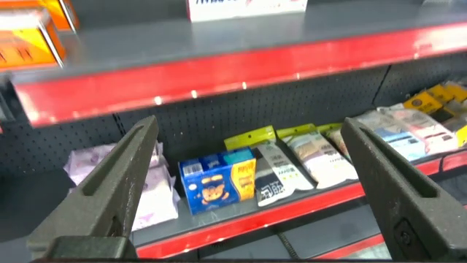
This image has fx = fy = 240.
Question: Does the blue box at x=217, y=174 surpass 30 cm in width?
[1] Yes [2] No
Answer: 2

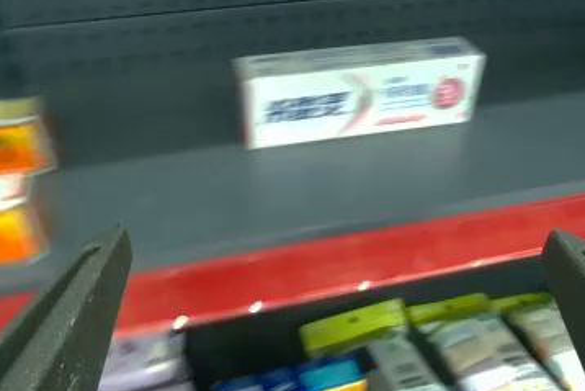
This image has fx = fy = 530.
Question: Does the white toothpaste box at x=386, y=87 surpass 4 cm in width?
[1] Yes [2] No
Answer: 1

